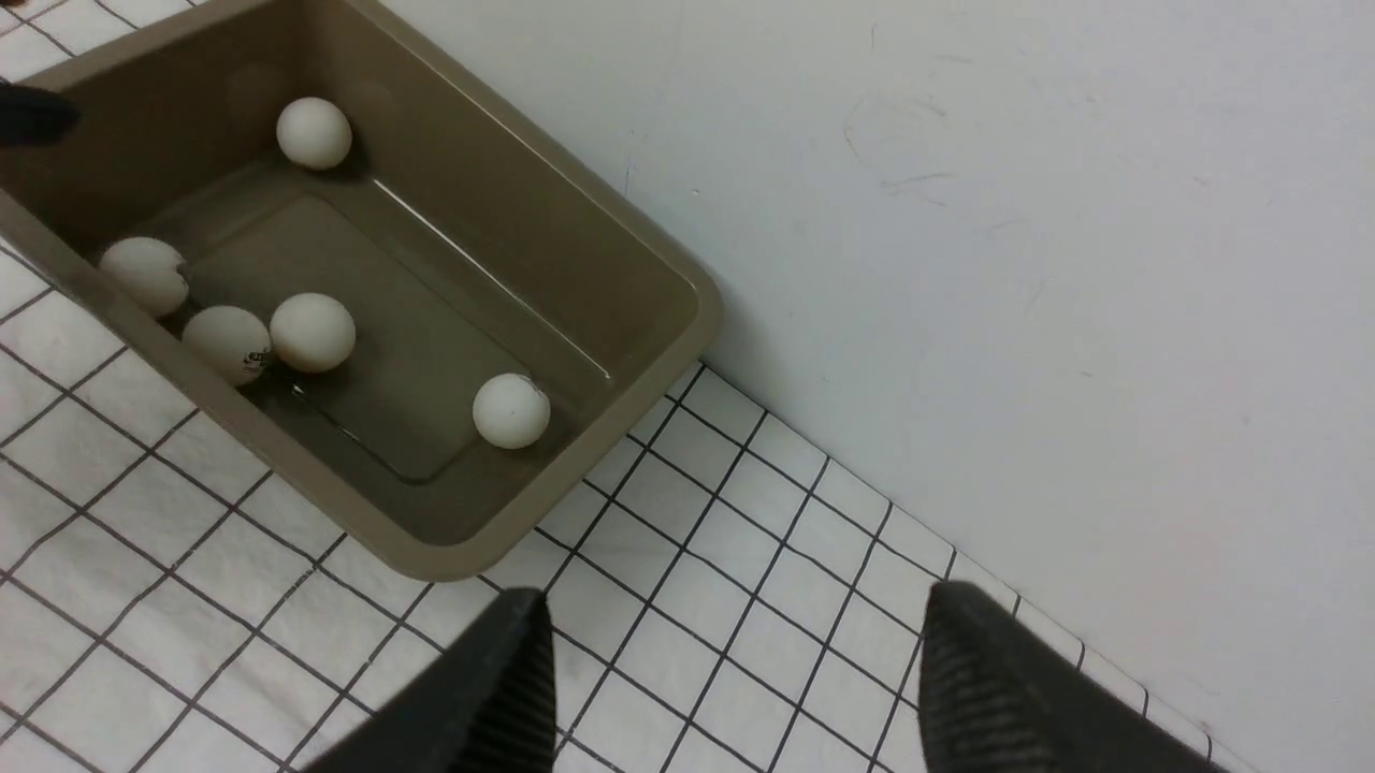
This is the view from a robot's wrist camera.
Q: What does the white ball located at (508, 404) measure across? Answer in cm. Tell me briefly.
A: I'd say 3.9 cm.
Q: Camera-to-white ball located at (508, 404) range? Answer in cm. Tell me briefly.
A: It's 49.7 cm away.
